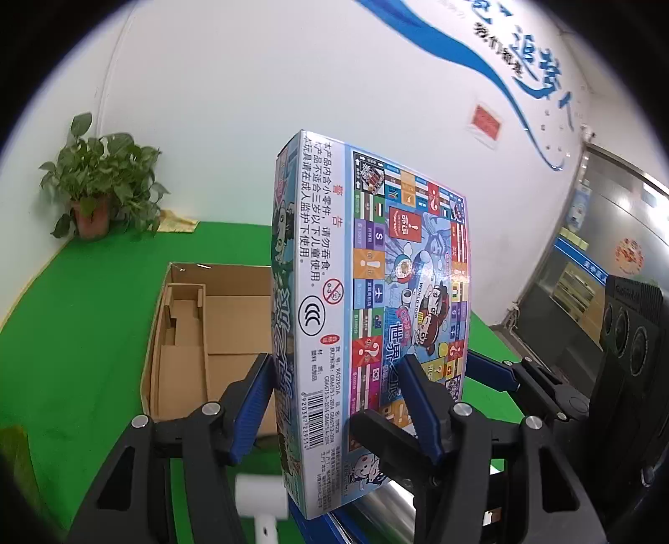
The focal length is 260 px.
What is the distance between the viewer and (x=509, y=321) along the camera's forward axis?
2.057 meters

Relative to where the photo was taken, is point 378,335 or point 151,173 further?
point 151,173

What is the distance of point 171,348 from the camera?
301mm

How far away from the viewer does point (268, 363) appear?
0.103 metres

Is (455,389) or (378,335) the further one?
(455,389)

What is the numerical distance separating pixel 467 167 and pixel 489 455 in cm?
129.8

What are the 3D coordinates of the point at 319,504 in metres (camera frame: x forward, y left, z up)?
(0.093, 0.008, -0.104)

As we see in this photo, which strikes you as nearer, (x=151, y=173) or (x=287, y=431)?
(x=287, y=431)

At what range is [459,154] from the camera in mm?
965

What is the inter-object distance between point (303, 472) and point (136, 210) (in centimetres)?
84.6

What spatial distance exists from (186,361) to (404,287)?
0.309 metres

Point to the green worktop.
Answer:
(83, 318)

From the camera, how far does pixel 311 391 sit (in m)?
0.090

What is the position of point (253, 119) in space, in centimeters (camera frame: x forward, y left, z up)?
(66.7, 26.5, 54.4)

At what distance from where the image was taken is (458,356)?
5.62 inches

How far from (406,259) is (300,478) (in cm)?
11.0

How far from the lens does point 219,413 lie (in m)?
0.069

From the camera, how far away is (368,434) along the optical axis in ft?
0.297
